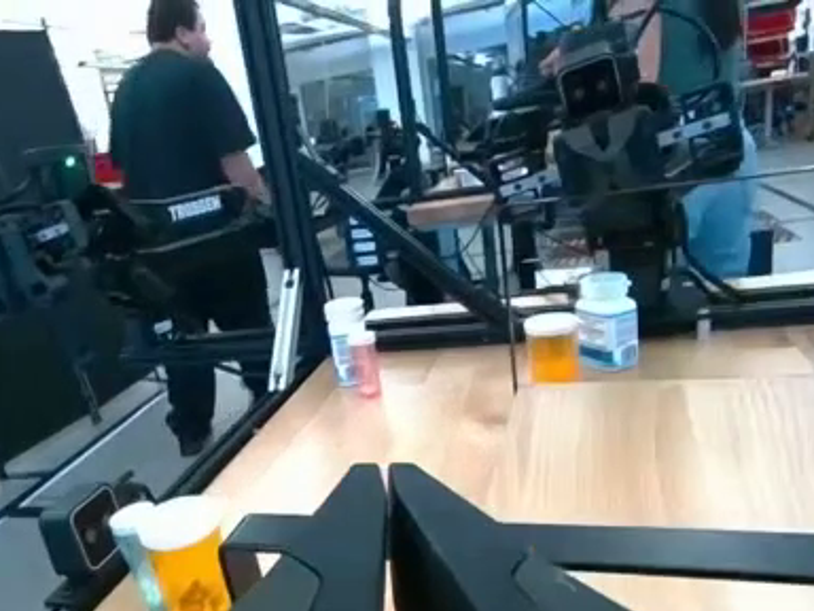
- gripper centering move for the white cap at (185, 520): left: 9.2 cm; down: 15.2 cm
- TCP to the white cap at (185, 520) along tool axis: 23.3 cm
